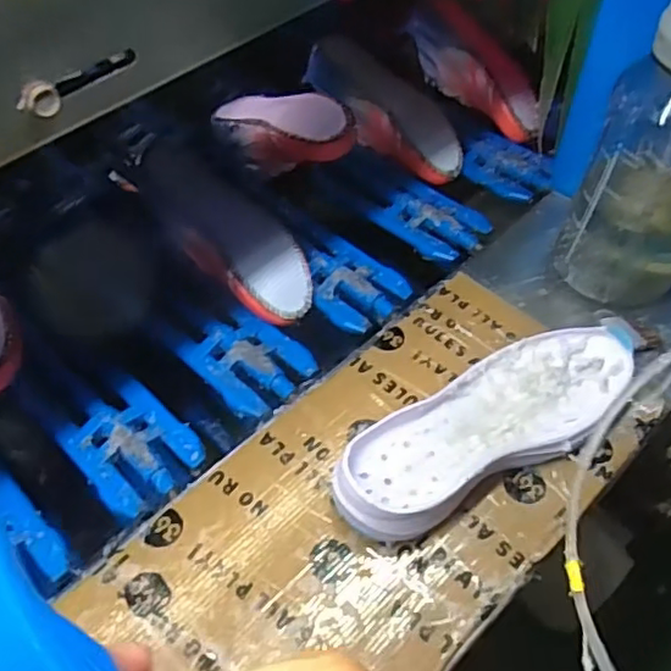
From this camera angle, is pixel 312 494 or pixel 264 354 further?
pixel 264 354

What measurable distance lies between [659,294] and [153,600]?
1.819 feet

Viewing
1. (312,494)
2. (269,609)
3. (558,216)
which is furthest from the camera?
(558,216)

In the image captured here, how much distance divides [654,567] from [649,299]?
863 mm

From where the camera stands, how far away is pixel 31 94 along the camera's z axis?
1.084 feet

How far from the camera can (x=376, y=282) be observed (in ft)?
2.478

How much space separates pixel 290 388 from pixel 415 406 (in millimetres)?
144

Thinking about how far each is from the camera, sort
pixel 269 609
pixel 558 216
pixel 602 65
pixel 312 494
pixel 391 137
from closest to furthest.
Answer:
1. pixel 269 609
2. pixel 312 494
3. pixel 602 65
4. pixel 558 216
5. pixel 391 137

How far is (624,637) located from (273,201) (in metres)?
1.113

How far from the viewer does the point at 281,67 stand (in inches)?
40.79

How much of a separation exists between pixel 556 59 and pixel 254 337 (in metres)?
0.448

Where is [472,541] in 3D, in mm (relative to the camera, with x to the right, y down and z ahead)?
(107, 160, 537)

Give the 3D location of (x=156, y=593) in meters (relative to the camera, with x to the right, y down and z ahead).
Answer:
(-0.134, 0.193, 0.514)

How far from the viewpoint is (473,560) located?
1.730 ft

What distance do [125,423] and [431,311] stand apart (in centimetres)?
31.2

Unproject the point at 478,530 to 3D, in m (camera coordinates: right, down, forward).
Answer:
(0.112, 0.153, 0.542)

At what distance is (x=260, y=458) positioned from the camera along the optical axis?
582 millimetres

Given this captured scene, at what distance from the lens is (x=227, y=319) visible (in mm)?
739

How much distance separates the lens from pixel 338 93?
0.894 meters

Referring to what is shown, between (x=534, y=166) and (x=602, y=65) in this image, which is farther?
(x=534, y=166)

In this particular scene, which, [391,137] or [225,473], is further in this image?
[391,137]

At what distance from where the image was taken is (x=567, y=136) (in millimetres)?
749

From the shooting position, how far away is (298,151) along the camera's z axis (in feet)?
2.430
